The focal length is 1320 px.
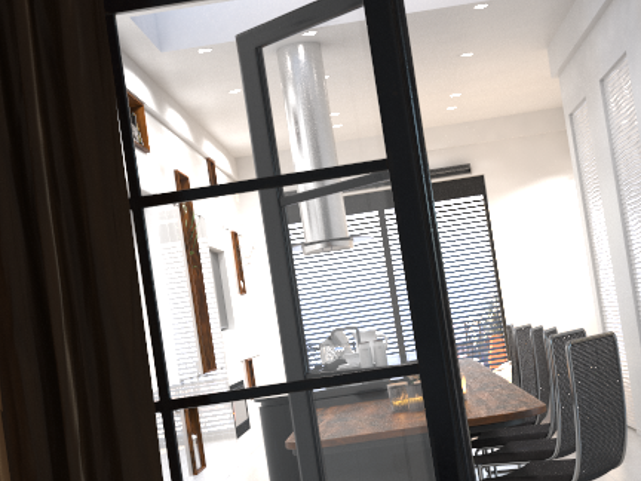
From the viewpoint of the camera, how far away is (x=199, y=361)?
10.8 feet

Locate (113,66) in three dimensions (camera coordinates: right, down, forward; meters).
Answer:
(-0.52, -0.44, 3.33)

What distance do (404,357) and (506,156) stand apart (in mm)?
12766

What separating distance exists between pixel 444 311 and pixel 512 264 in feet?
41.5

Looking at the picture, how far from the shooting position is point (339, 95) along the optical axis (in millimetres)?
3302

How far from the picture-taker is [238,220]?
10.8 ft

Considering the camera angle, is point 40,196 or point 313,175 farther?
point 313,175

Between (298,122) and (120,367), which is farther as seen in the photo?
(298,122)

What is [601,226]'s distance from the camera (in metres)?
10.7

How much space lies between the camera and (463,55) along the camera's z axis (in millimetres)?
11486

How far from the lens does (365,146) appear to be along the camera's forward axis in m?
3.29

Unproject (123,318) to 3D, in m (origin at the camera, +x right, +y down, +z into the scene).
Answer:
(-0.43, 0.17, 2.91)

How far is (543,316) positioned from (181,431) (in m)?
12.8

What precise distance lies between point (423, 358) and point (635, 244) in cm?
648

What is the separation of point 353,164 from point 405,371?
1.75 feet

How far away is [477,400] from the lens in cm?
593

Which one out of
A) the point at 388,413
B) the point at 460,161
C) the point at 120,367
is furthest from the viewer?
the point at 460,161

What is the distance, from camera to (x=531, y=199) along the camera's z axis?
15752 millimetres

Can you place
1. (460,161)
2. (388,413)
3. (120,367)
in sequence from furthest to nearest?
(460,161), (388,413), (120,367)

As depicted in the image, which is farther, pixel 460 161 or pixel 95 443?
pixel 460 161

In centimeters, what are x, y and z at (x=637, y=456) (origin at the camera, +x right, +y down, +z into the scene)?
(219, 149, 905)

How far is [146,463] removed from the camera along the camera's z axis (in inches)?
113

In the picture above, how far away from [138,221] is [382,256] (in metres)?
0.62
